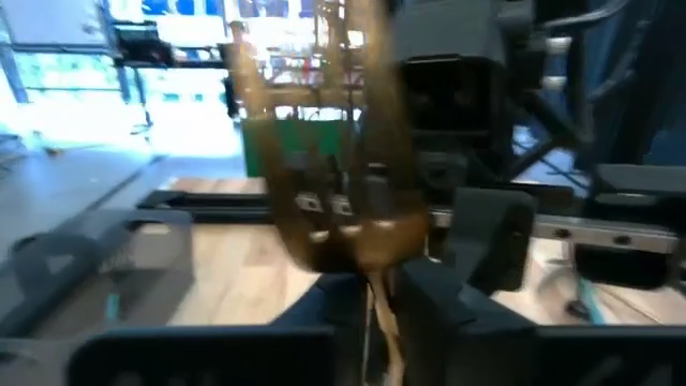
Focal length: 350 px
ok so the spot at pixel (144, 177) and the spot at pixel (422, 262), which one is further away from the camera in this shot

The spot at pixel (144, 177) is further away.

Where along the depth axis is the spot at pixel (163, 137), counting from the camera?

I'd say 3.39 m.

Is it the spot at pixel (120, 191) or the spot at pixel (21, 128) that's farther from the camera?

The spot at pixel (21, 128) is further.

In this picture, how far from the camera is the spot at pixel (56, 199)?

2.32 m.

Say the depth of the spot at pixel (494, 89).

I'd say 0.14 m.

